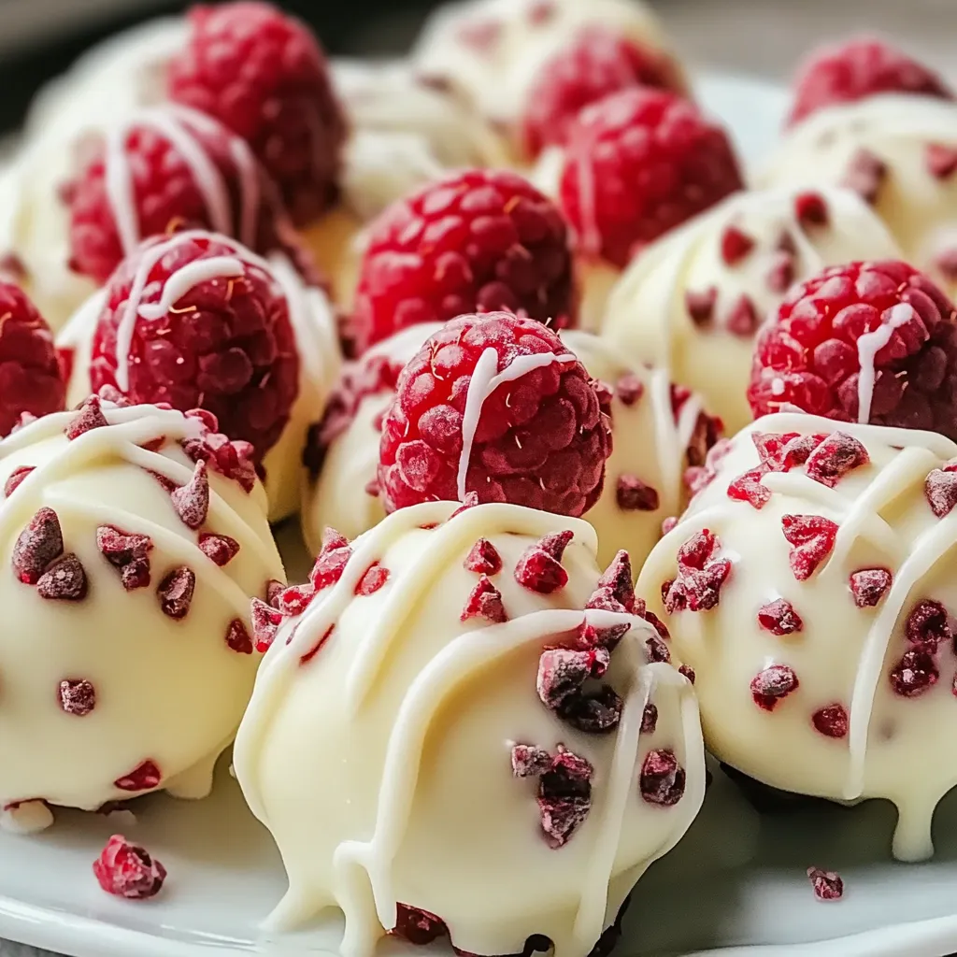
| distance camera to the raspberry on truffle near column 494, row 421 | 19.0 cm |
| the raspberry on truffle near column 494, row 421 physical width | 2.0 cm |
| the white chocolate coated truffle near column 733, row 283 span across | 3.1 cm |
